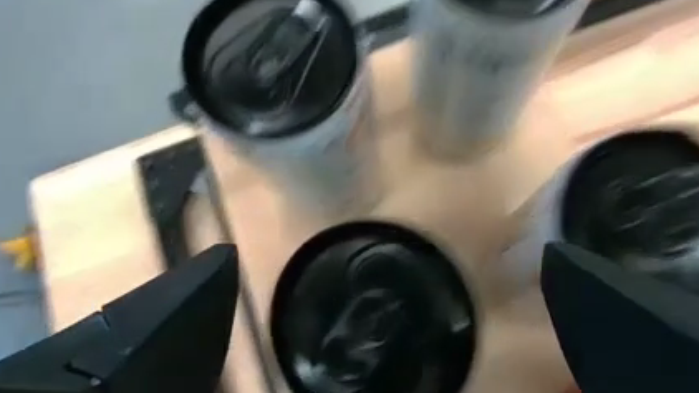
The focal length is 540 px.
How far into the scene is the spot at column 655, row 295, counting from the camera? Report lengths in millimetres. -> 79 millimetres
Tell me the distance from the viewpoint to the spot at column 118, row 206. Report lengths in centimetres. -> 47.5 centimetres
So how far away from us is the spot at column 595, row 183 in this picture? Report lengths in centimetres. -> 13.7 centimetres
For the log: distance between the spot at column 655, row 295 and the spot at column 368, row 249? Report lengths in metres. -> 0.073 metres
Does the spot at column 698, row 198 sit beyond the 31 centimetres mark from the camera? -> no
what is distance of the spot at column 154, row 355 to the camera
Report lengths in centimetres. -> 7.1 centimetres
